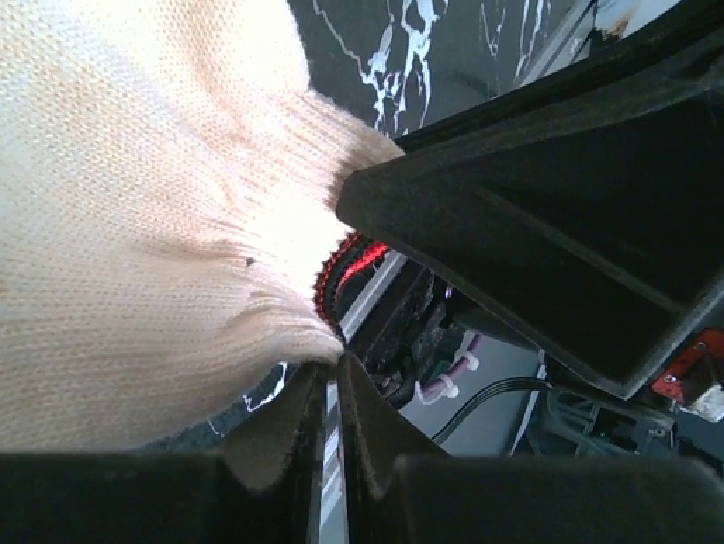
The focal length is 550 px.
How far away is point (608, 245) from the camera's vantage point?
11.9 cm

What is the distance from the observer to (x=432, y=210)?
0.428ft

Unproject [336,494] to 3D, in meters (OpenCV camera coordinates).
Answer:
(-0.013, 0.110, 0.269)

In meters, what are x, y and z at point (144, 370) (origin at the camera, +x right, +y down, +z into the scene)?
(-0.042, 0.019, 0.102)

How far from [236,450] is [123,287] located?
0.132 ft

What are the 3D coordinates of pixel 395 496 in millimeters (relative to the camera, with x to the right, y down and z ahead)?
(2, 15, 37)

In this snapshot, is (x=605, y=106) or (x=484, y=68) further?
(x=484, y=68)

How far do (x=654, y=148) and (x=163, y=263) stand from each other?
97 mm

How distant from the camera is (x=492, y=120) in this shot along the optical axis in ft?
0.439

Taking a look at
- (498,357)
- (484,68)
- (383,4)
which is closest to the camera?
(383,4)

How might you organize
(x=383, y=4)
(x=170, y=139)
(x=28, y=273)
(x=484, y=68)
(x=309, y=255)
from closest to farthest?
(x=28, y=273) → (x=170, y=139) → (x=309, y=255) → (x=383, y=4) → (x=484, y=68)

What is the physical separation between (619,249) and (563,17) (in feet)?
1.115

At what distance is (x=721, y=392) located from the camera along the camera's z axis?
0.353 ft

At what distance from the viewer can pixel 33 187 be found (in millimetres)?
88

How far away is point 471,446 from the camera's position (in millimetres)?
523

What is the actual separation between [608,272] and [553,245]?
0.013 m

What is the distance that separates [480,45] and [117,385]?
24.8 centimetres

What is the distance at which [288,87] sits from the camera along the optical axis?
0.127 metres

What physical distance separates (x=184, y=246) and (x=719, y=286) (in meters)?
0.103

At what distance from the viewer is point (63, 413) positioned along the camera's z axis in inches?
3.56

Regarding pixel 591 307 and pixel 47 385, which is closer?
pixel 47 385

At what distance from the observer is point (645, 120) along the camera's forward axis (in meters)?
0.106

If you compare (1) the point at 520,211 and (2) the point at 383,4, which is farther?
(2) the point at 383,4
